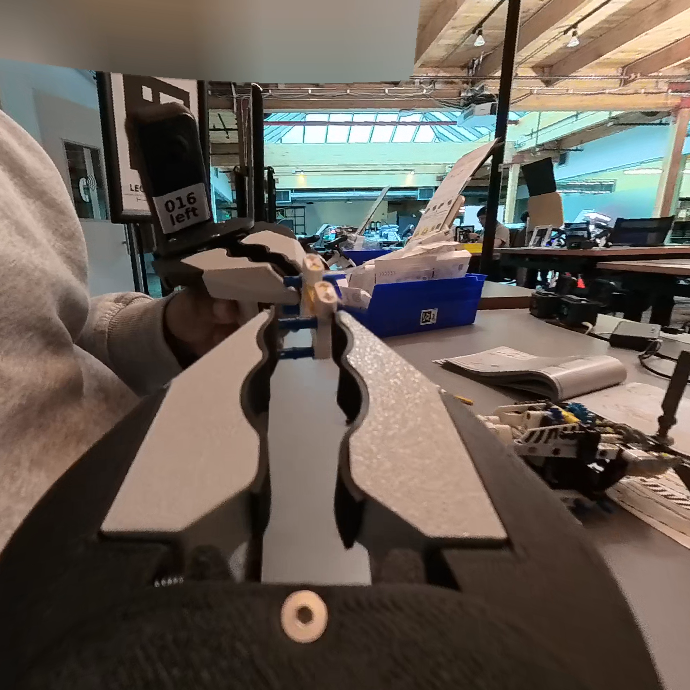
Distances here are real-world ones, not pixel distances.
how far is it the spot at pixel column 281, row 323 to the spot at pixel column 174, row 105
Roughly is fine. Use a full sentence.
A string stretched from the spot at pixel column 281, row 323 to the spot at pixel column 174, row 105 would measure 7 in.
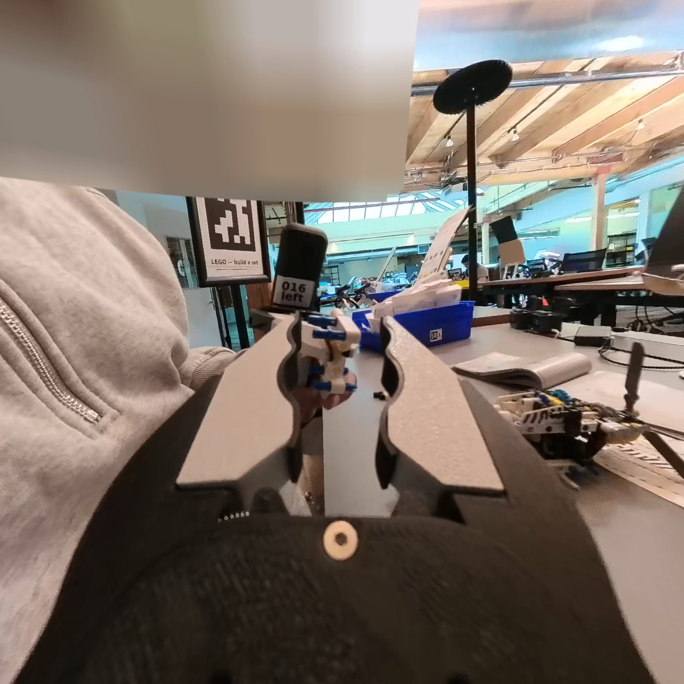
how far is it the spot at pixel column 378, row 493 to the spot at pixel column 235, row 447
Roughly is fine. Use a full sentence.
A string stretched from the spot at pixel column 378, row 493 to the spot at pixel column 235, row 447 would measure 9 in.
